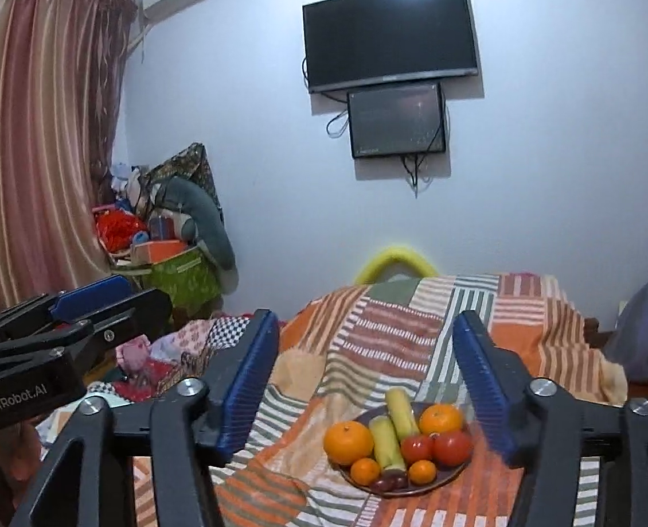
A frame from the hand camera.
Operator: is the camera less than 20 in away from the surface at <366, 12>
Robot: no
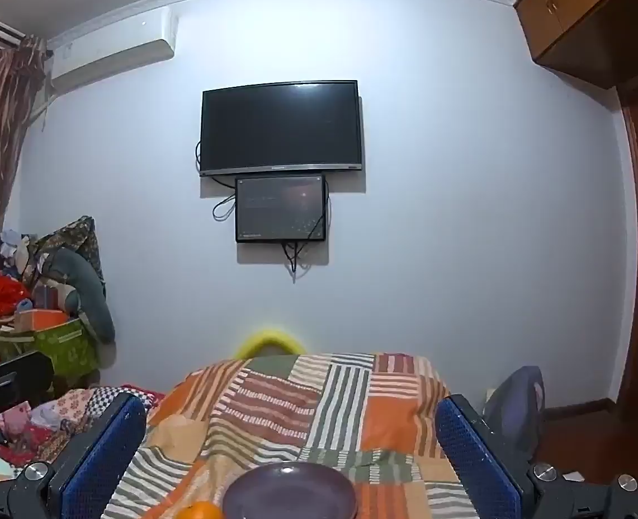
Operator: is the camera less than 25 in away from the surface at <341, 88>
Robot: no
